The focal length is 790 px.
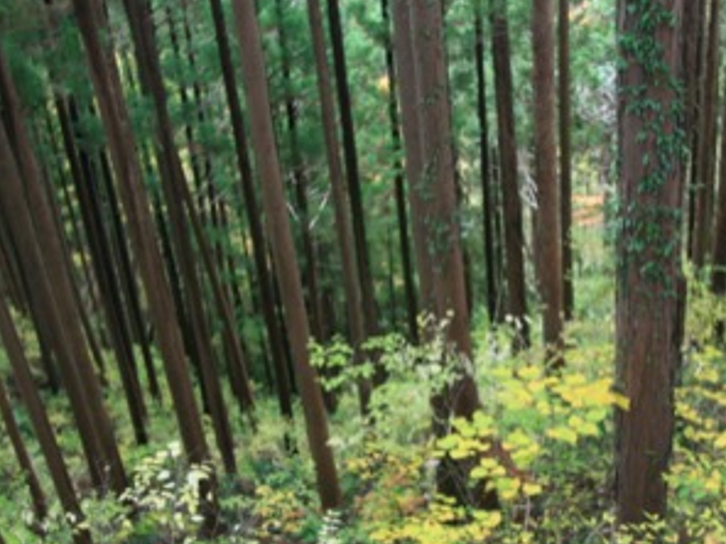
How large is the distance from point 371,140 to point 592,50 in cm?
551

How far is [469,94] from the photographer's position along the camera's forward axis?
57.8 feet

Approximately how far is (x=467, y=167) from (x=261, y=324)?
24.1 feet

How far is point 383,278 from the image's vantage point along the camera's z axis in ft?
78.8

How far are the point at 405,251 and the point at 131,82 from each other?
6.93m

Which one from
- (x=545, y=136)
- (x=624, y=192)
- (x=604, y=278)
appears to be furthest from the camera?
(x=604, y=278)

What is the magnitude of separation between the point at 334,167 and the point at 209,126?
6091mm

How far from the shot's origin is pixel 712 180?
11846 millimetres

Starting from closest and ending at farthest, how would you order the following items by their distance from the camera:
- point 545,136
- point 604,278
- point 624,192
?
point 624,192, point 545,136, point 604,278

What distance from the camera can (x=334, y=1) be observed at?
480 inches

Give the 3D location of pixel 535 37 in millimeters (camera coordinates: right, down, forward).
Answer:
(1991, -2601, 8872)

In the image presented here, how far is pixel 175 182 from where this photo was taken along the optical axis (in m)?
11.3

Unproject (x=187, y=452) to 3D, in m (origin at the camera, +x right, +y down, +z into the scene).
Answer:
(-2.27, 2.44, 10.71)

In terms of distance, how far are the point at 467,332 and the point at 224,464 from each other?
6.98 m

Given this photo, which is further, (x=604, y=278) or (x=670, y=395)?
(x=604, y=278)

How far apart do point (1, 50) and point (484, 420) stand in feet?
22.6

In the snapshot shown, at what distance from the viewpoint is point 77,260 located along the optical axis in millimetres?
25544

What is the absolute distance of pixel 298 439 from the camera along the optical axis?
573 inches

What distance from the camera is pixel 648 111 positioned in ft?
14.0

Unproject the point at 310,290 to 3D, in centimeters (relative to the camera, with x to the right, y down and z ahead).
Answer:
(-112, 48, 1883)

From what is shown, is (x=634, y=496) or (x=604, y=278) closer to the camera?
(x=634, y=496)

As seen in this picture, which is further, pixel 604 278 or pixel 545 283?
pixel 604 278

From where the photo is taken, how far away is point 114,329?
57.9ft
